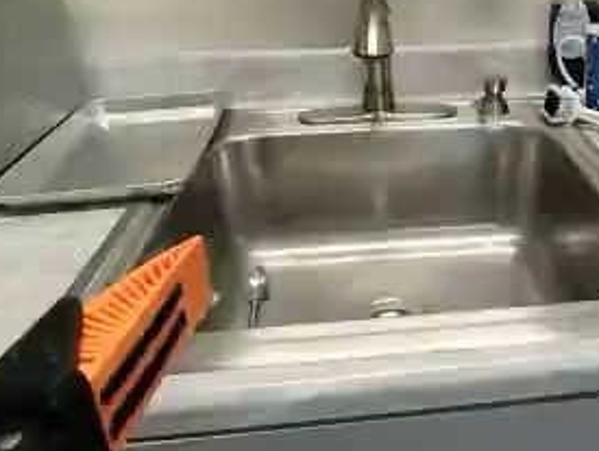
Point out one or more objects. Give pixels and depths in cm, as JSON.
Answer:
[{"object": "sink", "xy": [388, 221], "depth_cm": 87.6}, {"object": "faucet", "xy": [373, 46], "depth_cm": 56.9}, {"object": "metal tray", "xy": [109, 157], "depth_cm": 77.7}]

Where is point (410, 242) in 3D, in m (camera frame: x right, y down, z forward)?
(0.185, 0.029, 0.869)

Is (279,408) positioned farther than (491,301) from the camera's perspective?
No

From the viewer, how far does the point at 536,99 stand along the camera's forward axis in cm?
84.3

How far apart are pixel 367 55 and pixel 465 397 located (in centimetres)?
36.6

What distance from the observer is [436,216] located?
86.4 cm

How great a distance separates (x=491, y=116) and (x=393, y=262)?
288mm

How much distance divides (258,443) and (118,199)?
1.192 ft

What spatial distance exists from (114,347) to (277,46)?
83.1 centimetres

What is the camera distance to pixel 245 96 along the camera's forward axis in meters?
0.933

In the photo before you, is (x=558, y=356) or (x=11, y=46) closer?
(x=558, y=356)

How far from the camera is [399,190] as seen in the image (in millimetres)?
848

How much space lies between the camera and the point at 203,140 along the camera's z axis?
795mm

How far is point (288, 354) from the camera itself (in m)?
0.466

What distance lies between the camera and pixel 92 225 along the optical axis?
26.12 inches

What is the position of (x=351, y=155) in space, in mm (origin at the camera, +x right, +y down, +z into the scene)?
(83, -111, 827)

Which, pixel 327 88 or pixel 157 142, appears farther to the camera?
pixel 327 88

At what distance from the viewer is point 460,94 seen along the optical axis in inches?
34.79
